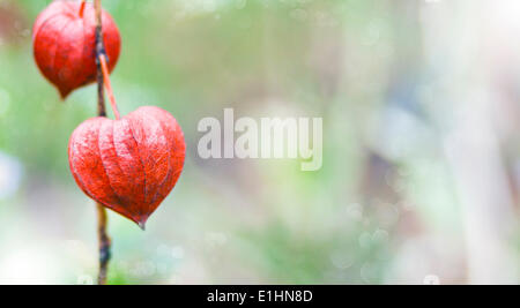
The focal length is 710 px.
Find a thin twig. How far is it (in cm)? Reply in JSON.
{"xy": [109, 85], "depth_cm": 28.1}
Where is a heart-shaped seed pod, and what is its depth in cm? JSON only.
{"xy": [128, 160], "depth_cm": 27.4}
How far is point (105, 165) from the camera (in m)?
0.274
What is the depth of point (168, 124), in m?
0.279
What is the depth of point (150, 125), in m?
0.277
